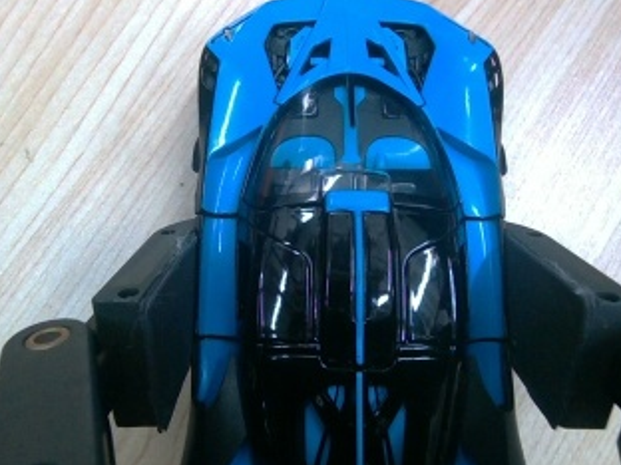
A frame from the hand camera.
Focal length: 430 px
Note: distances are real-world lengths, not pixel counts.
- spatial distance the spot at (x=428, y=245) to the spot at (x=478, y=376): 2.4 centimetres
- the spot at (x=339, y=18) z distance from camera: 8.6 centimetres
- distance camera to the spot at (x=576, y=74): 12.1 centimetres
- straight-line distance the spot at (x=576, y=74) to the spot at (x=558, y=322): 8.7 centimetres
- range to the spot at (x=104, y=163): 11.7 centimetres
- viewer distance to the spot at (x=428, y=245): 7.5 centimetres
